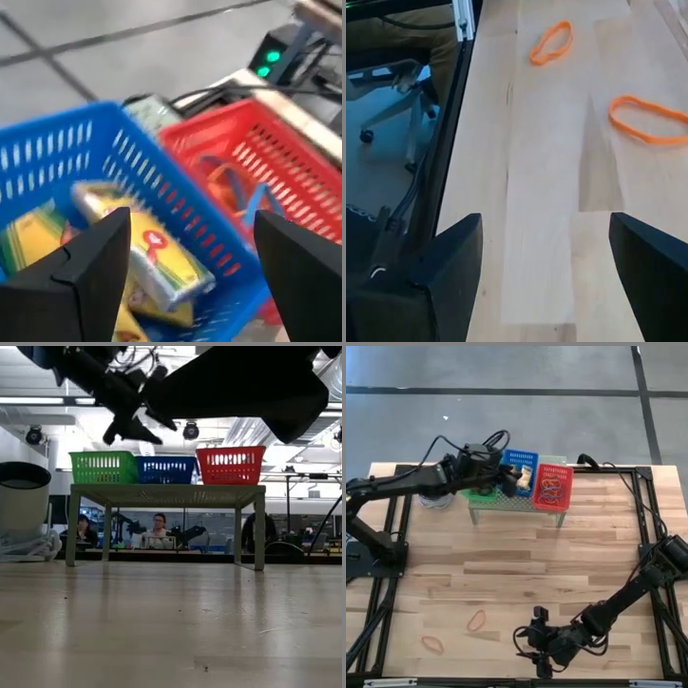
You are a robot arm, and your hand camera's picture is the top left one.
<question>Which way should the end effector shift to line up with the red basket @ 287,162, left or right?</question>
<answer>right</answer>
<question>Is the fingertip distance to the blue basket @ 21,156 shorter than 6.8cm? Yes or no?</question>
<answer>no</answer>
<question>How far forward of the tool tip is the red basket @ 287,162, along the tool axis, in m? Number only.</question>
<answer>0.149</answer>
